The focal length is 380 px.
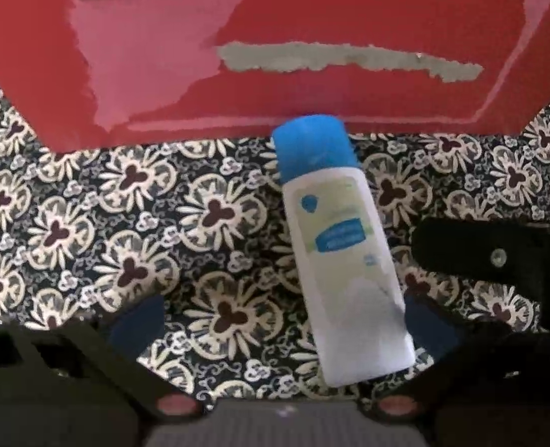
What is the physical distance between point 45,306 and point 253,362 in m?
0.106

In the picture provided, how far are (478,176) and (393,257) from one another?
0.074 m

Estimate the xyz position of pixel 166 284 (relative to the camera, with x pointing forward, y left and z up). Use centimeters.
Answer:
(16.6, 5.0, -2.8)

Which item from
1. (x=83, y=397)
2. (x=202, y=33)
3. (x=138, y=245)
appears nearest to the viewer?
(x=83, y=397)

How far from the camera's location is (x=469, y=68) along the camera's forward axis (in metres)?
0.143

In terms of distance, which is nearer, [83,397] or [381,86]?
[83,397]

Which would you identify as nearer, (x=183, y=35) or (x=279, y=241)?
(x=183, y=35)

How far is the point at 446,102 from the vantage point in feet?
0.551

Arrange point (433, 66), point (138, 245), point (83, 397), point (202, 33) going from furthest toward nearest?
point (138, 245)
point (433, 66)
point (202, 33)
point (83, 397)

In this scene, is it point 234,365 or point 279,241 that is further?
point 279,241

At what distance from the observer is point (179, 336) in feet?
0.521

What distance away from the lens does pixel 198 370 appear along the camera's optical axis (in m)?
0.154

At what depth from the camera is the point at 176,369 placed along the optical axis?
15.3 cm

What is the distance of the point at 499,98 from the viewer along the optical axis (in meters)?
0.164

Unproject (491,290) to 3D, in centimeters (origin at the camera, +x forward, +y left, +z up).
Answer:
(16.8, -11.1, -3.6)

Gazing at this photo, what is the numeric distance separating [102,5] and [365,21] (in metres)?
0.092

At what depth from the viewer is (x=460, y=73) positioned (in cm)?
14.6

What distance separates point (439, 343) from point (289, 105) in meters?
0.120

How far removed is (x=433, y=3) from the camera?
0.109 meters

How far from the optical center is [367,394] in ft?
0.489

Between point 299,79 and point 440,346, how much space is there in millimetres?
116

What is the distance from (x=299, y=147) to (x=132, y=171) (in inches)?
3.43

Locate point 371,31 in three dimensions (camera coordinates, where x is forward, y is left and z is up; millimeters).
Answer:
(123, -35, 71)
